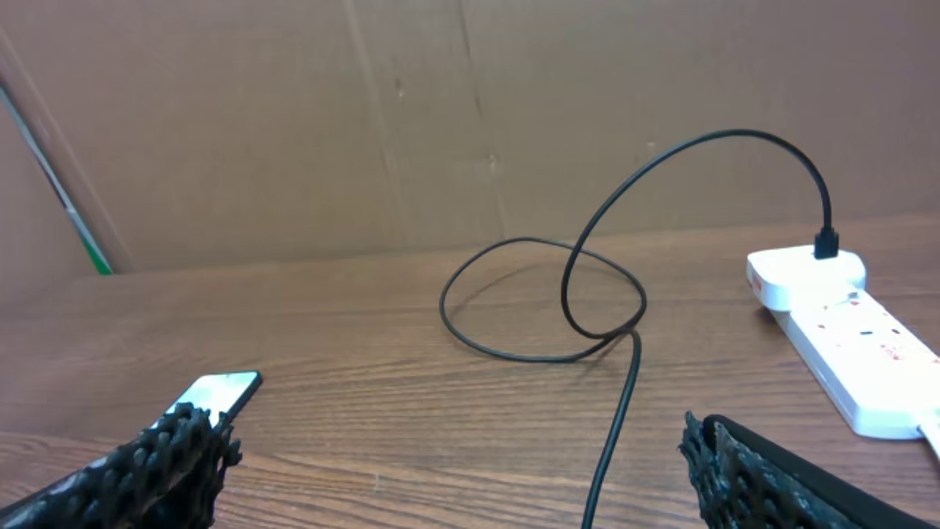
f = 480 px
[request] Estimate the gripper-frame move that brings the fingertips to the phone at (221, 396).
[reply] 0.231 meters left, then 0.227 meters down, then 0.278 meters forward.
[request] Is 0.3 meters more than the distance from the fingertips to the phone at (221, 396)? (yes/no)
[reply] No.
